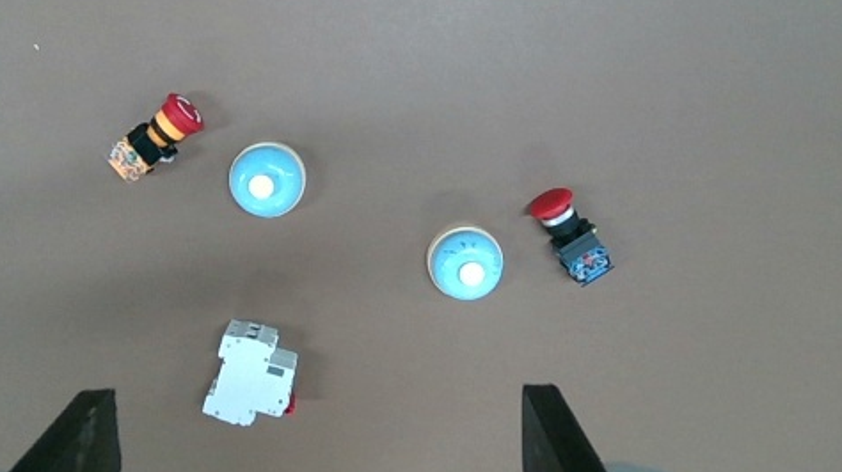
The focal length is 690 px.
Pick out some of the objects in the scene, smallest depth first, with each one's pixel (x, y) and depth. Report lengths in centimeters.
- blue round cap: [267, 180], 54.8 cm
- small toy figure: [151, 142], 55.6 cm
- blue round cap: [464, 263], 56.2 cm
- small toy figure: [574, 240], 56.9 cm
- small toy figure: [254, 377], 57.6 cm

